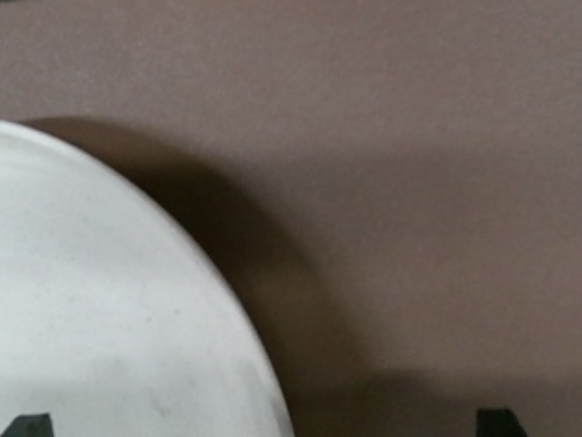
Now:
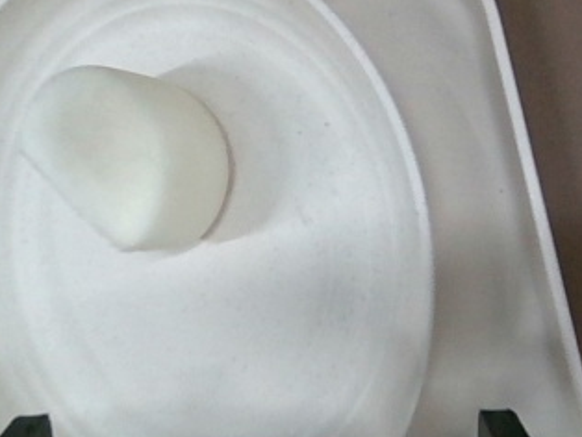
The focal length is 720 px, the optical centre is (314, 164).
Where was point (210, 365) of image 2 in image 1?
out of view
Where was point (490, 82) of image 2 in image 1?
out of view
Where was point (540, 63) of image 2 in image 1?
out of view
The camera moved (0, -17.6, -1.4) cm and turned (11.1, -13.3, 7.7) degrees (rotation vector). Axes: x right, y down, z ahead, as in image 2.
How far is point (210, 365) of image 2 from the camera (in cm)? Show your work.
Match in image 1: out of view, so can't triangulate
Depth ≈ 24.0 cm
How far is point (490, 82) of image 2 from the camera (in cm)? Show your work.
Match in image 1: out of view, so can't triangulate
Depth ≈ 19.9 cm
